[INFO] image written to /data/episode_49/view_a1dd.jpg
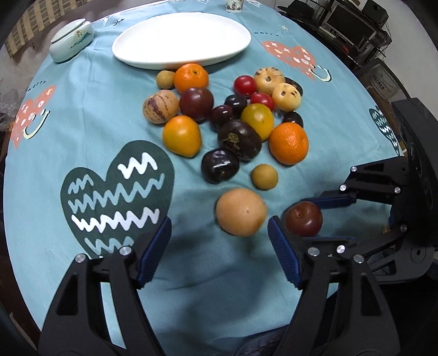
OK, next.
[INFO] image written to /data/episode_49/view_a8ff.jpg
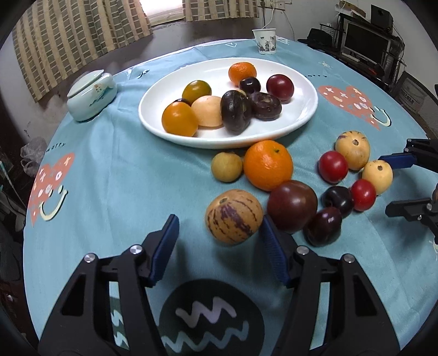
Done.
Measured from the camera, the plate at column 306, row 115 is 151 mm away.
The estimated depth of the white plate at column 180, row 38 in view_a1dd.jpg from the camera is 246 mm.
